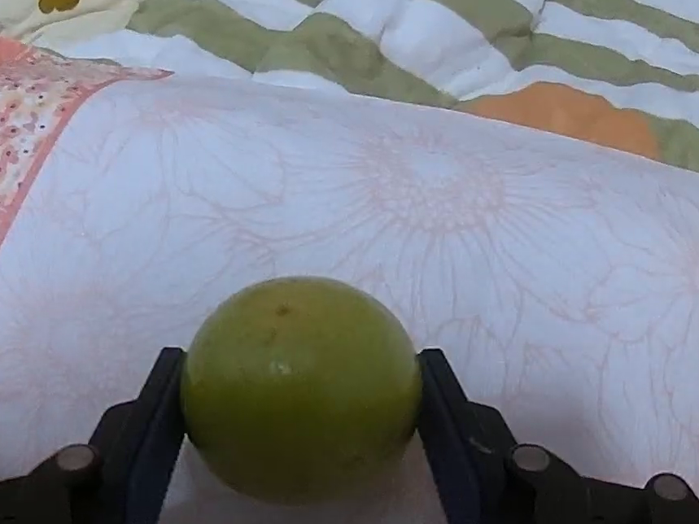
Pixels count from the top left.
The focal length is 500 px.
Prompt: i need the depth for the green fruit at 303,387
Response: That's 0.087 meters.

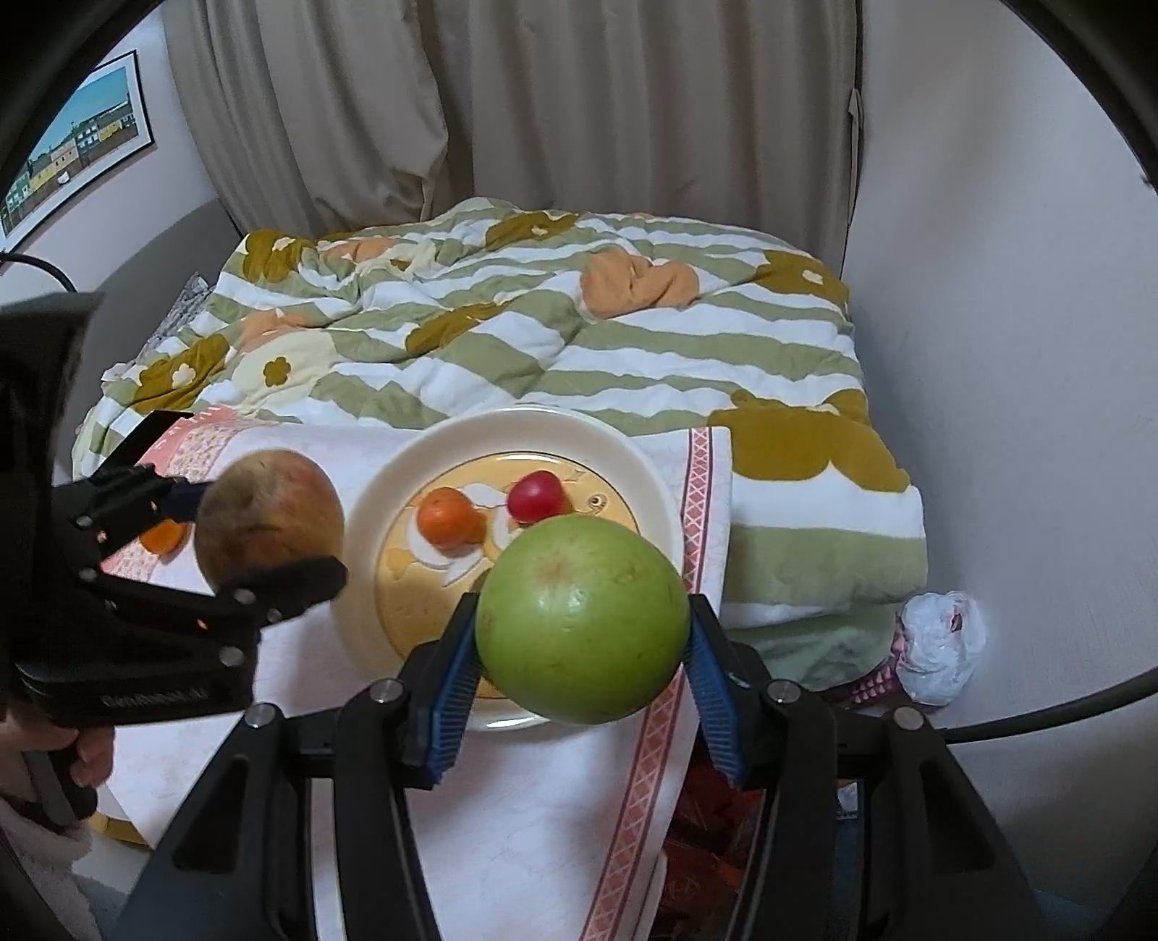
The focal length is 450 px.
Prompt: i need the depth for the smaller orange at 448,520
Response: That's 0.244 meters.

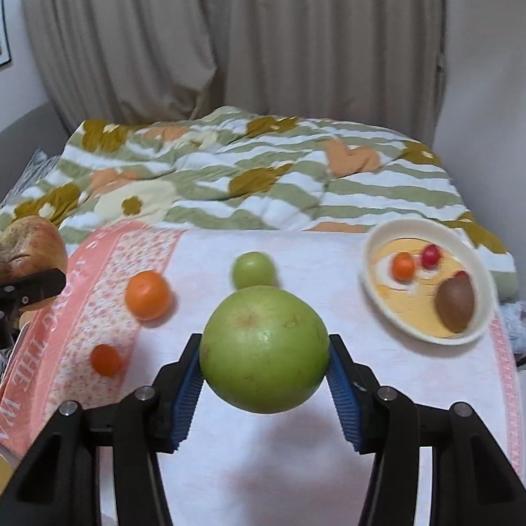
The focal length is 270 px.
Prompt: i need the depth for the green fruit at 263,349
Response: That's 0.089 meters.

